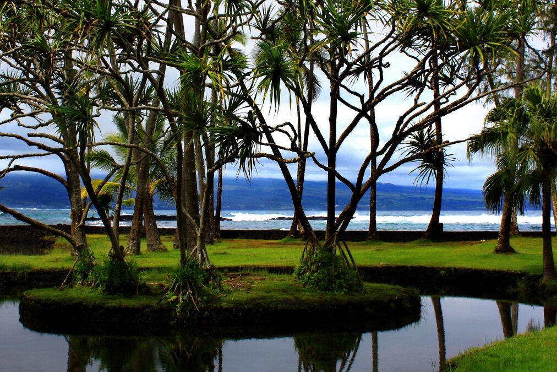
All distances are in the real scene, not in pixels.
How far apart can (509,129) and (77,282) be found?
9.47m

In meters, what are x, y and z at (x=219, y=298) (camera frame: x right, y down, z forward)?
(-1.07, 2.04, 10.71)

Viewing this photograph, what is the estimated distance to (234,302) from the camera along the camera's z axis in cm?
1060

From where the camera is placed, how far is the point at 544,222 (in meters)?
13.3

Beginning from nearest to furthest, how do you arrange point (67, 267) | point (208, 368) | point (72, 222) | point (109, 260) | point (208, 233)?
point (208, 368)
point (109, 260)
point (67, 267)
point (72, 222)
point (208, 233)

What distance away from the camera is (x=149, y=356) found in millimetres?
8352

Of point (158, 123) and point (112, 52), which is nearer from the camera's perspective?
point (112, 52)

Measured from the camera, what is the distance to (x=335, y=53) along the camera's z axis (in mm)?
11000

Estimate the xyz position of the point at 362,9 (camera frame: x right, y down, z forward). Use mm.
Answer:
(1415, -2960, 9891)

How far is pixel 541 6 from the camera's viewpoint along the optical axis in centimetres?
1628

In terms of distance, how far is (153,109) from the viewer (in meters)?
9.49

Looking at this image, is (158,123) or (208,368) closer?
(208,368)

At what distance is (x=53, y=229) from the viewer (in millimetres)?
11195

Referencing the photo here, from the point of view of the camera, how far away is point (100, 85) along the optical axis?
41.6 feet

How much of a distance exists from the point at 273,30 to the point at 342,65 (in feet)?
4.95

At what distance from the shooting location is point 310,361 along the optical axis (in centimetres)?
820

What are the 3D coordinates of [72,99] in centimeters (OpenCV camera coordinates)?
(-303, -127, 869)

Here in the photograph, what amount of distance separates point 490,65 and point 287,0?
9344 mm

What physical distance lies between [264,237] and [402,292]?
19.1 meters

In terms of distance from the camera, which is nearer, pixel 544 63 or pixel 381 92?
pixel 381 92

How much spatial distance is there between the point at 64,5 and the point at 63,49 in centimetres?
153

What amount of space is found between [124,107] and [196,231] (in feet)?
8.73

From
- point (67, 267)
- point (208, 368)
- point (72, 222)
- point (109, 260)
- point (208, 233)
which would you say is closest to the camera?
point (208, 368)
